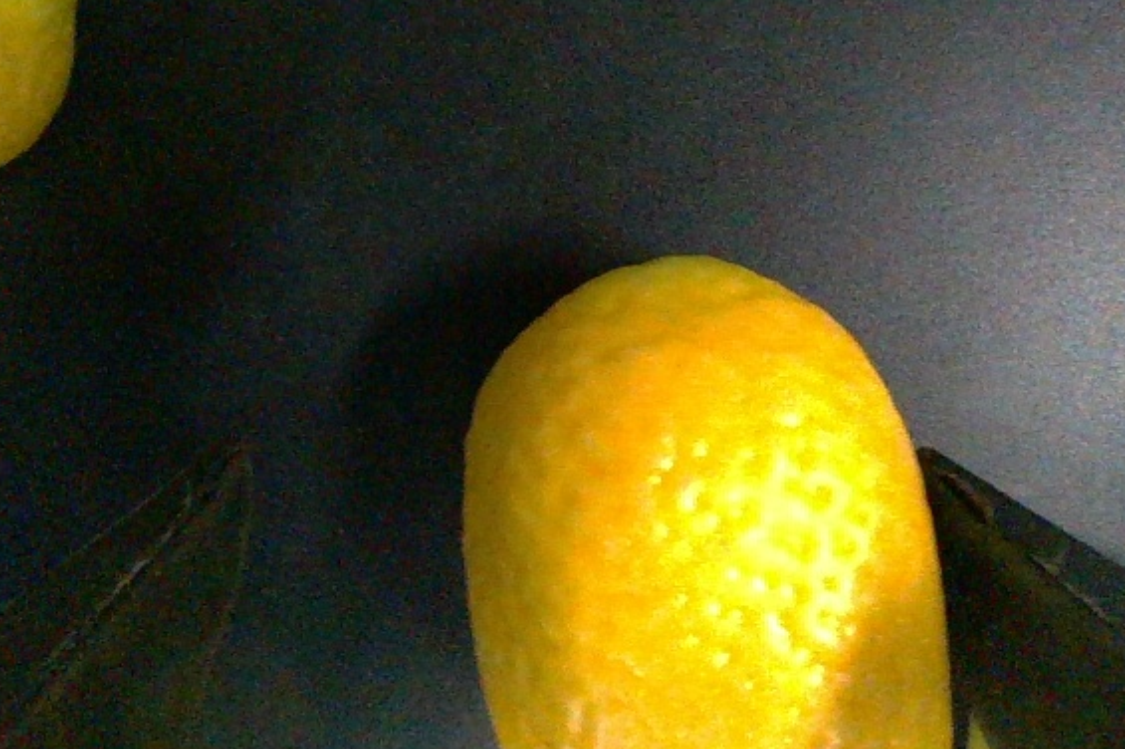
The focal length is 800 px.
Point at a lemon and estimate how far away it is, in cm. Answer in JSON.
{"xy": [701, 564], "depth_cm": 7.3}
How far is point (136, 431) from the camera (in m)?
0.146
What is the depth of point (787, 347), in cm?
8.1
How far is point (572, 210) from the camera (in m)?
0.132
